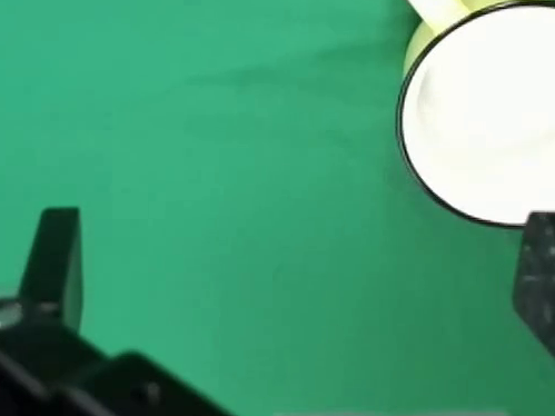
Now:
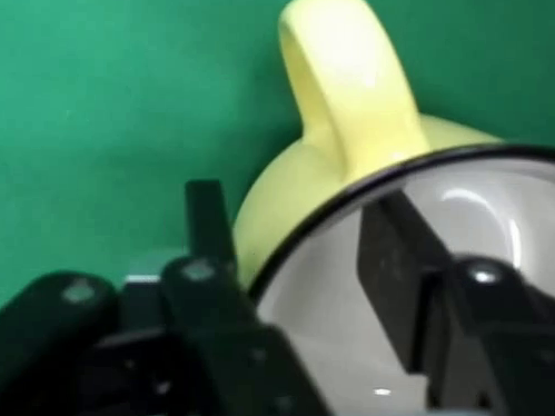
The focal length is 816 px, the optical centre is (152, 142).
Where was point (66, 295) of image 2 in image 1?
on the gripper
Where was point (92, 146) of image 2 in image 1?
[310, 44]
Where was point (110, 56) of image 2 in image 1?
out of view
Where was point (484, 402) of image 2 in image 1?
on the gripper
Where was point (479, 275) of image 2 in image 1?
on the gripper
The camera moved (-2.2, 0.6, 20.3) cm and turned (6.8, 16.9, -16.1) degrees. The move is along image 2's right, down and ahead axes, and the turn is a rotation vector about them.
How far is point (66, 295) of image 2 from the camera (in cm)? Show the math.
In image 1: it moves with the camera, so can't triangulate
Depth ≈ 11.7 cm
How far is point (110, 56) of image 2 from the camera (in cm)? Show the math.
In image 1: out of view, so can't triangulate
Depth ≈ 21.8 cm
